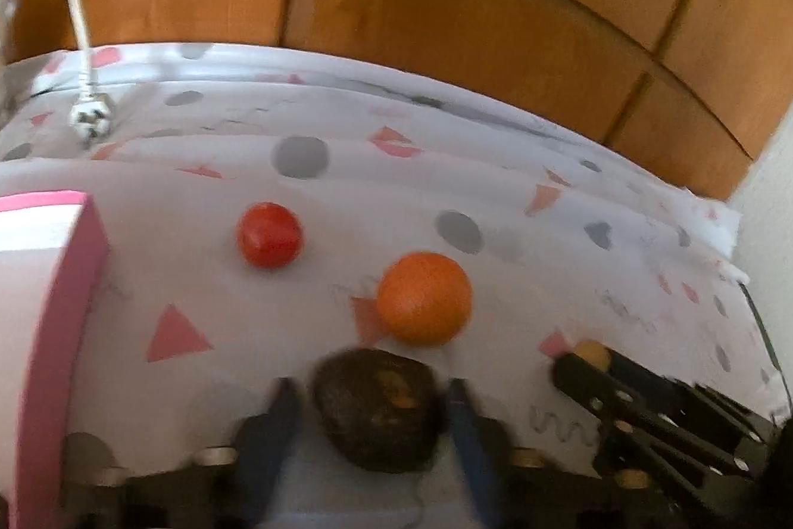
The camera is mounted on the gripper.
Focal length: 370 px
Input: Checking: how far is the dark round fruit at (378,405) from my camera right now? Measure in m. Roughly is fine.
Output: 0.10m
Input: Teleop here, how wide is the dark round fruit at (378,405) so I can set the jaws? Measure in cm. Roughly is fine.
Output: 4cm
